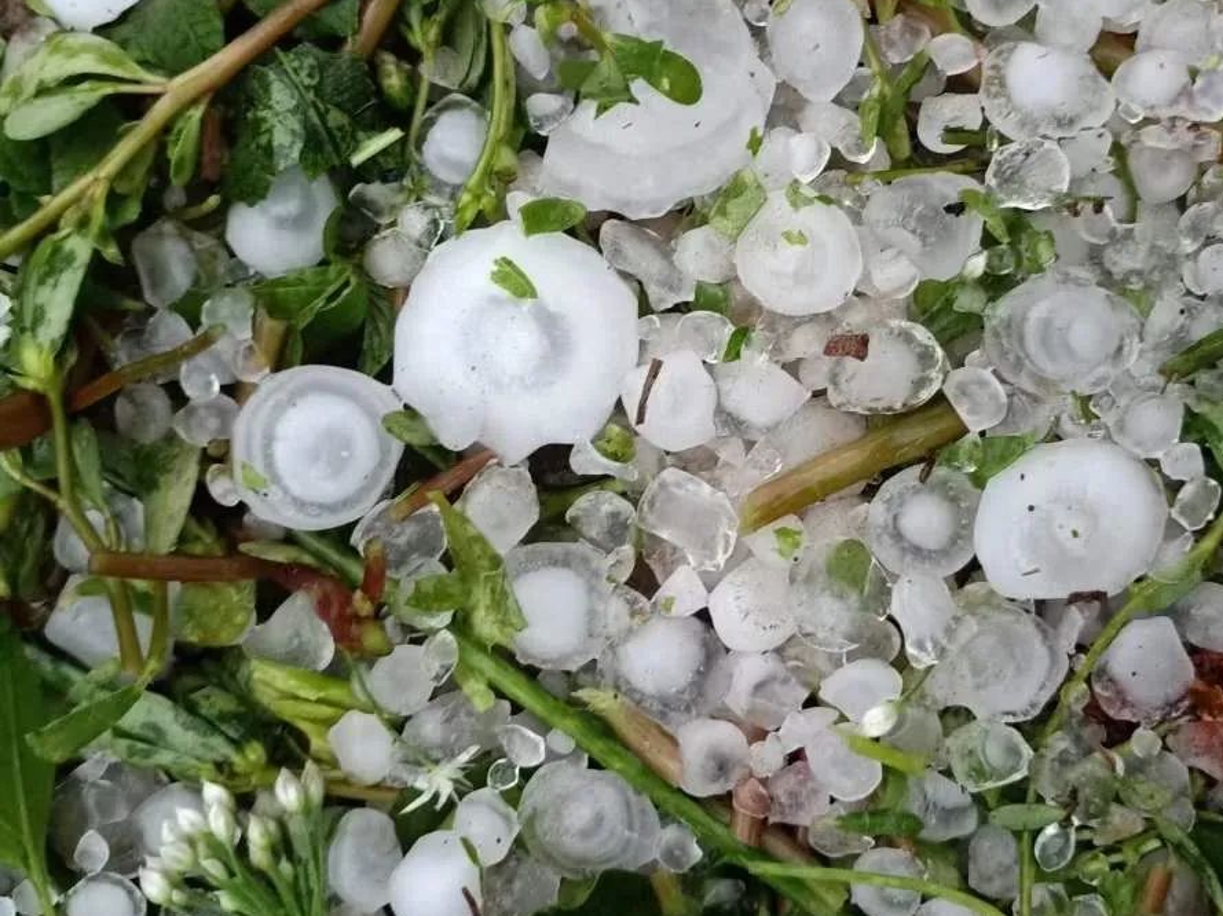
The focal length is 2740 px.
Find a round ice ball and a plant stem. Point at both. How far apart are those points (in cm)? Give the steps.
Round ice ball: pixel (315, 447), depth ≈ 38.7 cm
Plant stem: pixel (852, 464), depth ≈ 39.5 cm
Offset in the image plane ≈ 7.6 cm
Depth offset = 39.5 - 38.7 = 0.8 cm
Distance = √(offset in the image plane² + depth offset²) = √(7.6² + 0.8²) = 7.6 cm
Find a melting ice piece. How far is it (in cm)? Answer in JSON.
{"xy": [654, 123], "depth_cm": 38.6}
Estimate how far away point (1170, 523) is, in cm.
39.3
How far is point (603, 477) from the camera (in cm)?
40.5
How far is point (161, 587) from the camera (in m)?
0.393
